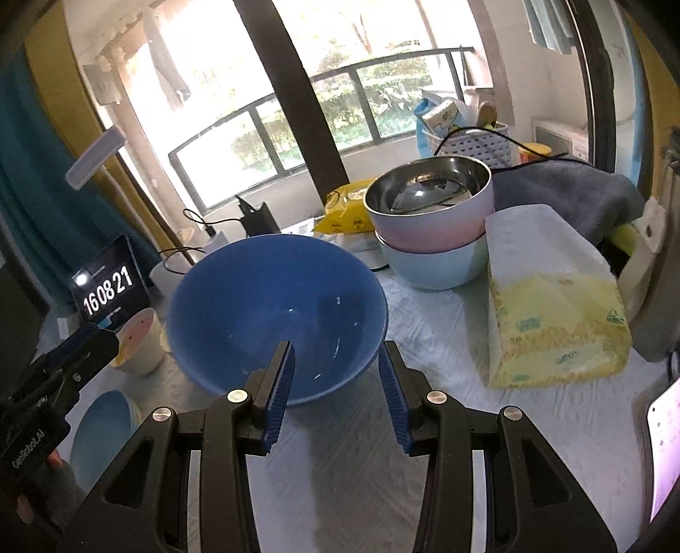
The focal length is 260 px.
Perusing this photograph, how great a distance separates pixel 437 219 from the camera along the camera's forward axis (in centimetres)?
17.3

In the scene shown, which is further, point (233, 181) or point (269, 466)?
point (233, 181)

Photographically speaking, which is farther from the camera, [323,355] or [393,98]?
[393,98]

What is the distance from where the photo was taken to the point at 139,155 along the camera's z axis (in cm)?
146.4

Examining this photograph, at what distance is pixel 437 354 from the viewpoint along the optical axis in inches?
7.93

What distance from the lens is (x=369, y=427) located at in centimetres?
17.5

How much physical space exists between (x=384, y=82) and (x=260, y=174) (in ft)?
3.859

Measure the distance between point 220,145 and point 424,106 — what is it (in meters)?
1.862

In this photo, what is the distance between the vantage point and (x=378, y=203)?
245 millimetres

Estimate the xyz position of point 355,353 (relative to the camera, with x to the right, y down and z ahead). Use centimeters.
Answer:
(1.4, 5.7, 19.1)

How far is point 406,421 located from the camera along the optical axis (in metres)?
0.072

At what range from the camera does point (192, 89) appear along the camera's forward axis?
0.810 meters

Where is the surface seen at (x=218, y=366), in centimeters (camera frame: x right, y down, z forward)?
(-9.0, 6.6, 17.5)

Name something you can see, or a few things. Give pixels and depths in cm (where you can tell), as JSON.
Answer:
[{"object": "steel bowl", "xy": [429, 230], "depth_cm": 18.1}, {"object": "light blue plate", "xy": [102, 430]}, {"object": "pink bowl", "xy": [140, 340]}, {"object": "yellow tissue pack", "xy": [553, 315], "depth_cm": 12.4}, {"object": "big blue bowl", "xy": [272, 306], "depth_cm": 24.7}]

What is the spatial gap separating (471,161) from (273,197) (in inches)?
72.23

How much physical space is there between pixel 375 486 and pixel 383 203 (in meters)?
0.244

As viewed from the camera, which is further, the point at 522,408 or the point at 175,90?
the point at 175,90

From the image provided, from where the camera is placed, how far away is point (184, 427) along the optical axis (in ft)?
0.206
